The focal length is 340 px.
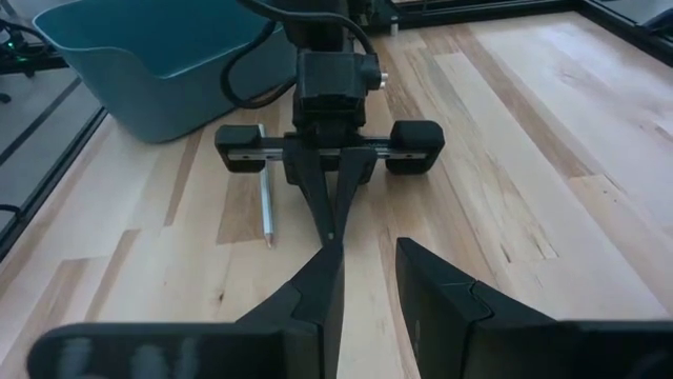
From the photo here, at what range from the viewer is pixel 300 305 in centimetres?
6.3

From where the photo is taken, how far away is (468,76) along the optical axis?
0.45 metres

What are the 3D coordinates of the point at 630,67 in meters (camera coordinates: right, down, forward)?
(0.377, -0.159, 0.435)

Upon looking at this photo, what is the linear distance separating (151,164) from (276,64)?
19.1 cm

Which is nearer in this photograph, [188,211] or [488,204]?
[488,204]

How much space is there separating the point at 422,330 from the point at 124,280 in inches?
10.52

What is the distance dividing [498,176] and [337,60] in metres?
0.18

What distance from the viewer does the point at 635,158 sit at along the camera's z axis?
321mm

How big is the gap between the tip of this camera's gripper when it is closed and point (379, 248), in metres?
0.17

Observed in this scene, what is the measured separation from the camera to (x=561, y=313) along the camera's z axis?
22.5 centimetres

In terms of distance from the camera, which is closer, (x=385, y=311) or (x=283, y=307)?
(x=283, y=307)

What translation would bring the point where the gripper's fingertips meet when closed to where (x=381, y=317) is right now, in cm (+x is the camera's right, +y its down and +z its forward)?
(1.9, 6.7, 12.3)

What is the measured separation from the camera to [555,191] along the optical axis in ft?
0.98

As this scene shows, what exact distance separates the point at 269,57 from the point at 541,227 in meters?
0.34

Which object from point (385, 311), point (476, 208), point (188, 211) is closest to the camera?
point (385, 311)

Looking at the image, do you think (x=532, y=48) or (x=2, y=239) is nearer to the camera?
(x=2, y=239)

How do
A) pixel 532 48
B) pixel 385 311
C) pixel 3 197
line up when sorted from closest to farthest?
pixel 385 311, pixel 3 197, pixel 532 48

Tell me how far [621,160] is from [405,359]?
0.28 metres

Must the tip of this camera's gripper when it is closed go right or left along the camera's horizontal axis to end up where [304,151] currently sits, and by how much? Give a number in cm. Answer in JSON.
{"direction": "left", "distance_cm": 3.8}

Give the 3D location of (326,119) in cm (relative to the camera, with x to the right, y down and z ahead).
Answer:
(-0.9, -5.8, 27.4)

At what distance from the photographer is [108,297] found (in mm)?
258

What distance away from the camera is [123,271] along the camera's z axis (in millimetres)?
274

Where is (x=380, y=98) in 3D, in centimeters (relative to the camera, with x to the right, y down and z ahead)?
(5.3, -11.6, 42.8)

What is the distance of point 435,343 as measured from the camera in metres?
0.07

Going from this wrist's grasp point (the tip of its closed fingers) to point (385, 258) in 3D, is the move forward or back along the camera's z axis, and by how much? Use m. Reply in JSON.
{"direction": "forward", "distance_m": 0.156}

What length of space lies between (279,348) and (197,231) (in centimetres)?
28.8

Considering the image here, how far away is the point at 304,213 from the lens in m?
0.30
